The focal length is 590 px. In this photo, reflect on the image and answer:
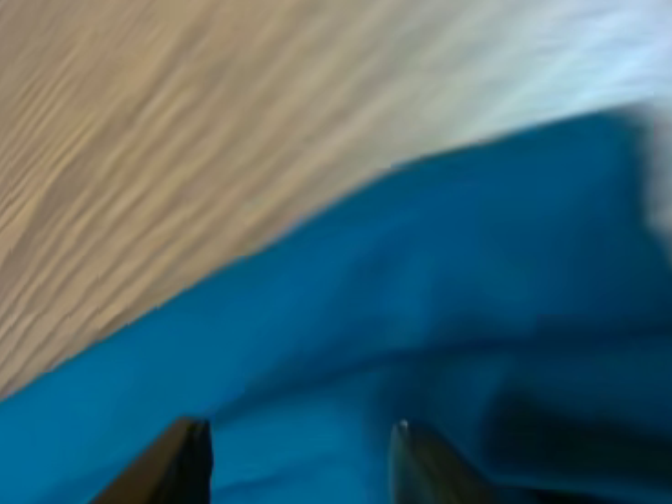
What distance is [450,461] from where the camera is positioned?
77mm

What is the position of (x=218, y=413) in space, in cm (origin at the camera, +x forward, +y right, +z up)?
(20.8, -4.2, -5.7)

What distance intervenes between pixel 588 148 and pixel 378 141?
5.3cm

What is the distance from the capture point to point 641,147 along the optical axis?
0.131 m

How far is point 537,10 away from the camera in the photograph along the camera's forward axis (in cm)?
13.7

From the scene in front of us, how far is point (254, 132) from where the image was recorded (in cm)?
18.6

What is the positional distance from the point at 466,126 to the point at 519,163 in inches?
0.66

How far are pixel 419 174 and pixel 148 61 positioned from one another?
0.367ft

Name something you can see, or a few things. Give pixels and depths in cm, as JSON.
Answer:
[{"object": "shirt", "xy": [451, 287], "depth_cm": 15.8}]

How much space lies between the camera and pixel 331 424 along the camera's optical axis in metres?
0.187

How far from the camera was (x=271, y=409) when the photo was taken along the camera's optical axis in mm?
198

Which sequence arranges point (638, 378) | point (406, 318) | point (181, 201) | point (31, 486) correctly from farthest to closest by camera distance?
point (31, 486), point (181, 201), point (406, 318), point (638, 378)

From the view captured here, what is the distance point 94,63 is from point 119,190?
51 millimetres

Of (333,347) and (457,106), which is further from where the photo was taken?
(333,347)

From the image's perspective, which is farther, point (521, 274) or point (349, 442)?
point (349, 442)

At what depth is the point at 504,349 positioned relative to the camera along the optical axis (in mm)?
152

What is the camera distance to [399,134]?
0.160 m

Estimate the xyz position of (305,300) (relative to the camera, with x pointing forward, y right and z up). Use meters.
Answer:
(0.183, -0.010, -0.015)
